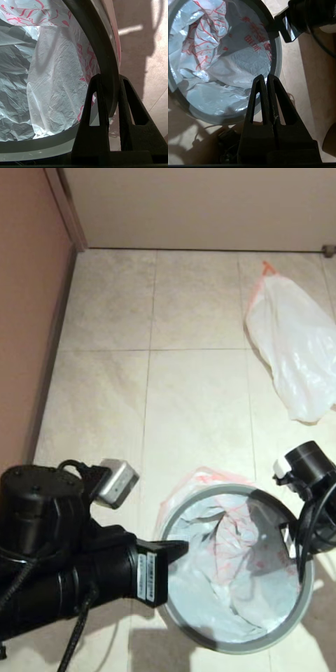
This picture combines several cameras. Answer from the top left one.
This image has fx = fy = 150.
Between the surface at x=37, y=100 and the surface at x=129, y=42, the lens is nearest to the surface at x=37, y=100.
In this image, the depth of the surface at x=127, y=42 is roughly 38.0 centimeters.
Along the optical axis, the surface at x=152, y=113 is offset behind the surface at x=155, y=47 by 20.2 centimeters.
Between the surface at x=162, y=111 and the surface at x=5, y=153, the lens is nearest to the surface at x=5, y=153.
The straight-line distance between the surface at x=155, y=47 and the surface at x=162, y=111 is 30.3 centimeters.
